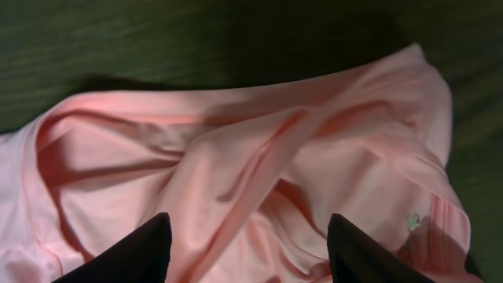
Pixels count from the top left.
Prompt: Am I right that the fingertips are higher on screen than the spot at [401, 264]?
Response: yes

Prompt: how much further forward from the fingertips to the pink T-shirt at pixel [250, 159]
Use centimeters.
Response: 6.1 cm

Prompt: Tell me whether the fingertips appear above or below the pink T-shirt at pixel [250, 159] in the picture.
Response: below

